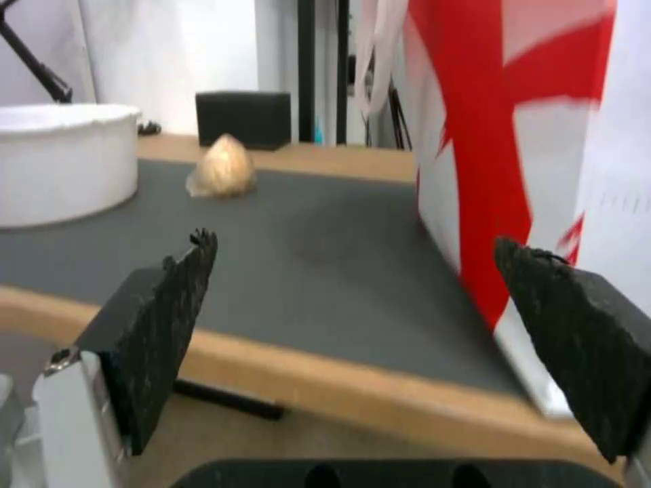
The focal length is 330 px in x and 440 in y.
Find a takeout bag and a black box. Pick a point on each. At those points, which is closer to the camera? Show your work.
Takeout bag: pixel (527, 92), depth: about 17.0 cm
Black box: pixel (256, 117), depth: about 75.7 cm
Comparison: 17.0 < 75.7
Answer: takeout bag
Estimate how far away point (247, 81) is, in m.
0.892
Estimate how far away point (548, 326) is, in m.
0.095
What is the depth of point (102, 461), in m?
0.057
